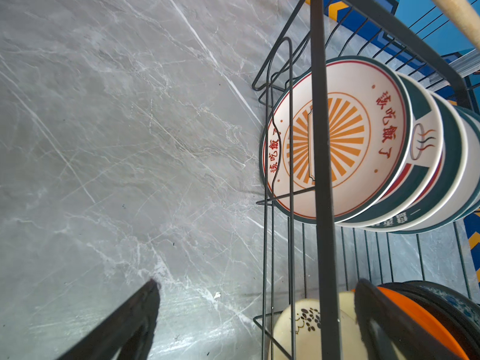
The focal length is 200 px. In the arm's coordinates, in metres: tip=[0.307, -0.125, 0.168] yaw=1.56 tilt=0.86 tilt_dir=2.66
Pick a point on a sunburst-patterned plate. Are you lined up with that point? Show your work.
Sunburst-patterned plate: pixel (336, 140)
Going straight down, the gripper lands at: (191, 261)
Gap right in the picture ≈ 0.129 m
Gap up in the picture ≈ 0.122 m
Picture right, in the arm's axes = (cos(yaw), sin(yaw)) = (cos(1.56), sin(1.56)) = (0.011, 1.000)
Picture up, in the arm's axes = (-sin(yaw), cos(yaw)) = (-1.000, 0.011)
Move = gap right × picture right + gap up × picture up = 0.129 × (0.011, 1.000) + 0.122 × (-1.000, 0.011) = (-0.121, 0.130) m
New position = tip + move = (0.307, -0.125) + (-0.121, 0.130) = (0.186, 0.005) m
Distance to move = √((-0.121)² + 0.130²) = 0.178 m
Lined up (within 0.02 m)? 0.178 ≥ 0.02, so no
